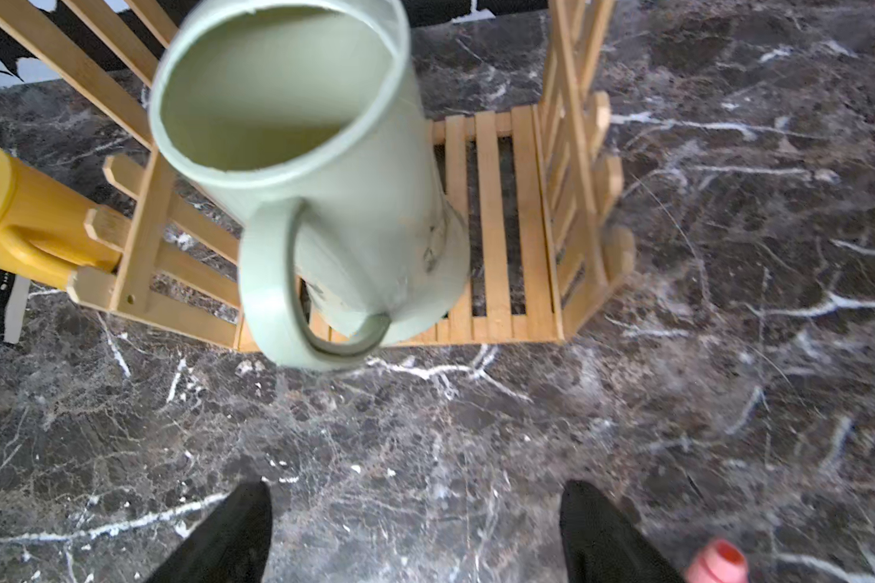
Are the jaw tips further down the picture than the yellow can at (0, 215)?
yes
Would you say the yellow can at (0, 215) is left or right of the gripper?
left
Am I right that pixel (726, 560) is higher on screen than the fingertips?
no
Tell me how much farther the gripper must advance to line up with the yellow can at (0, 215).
approx. 0.246 m
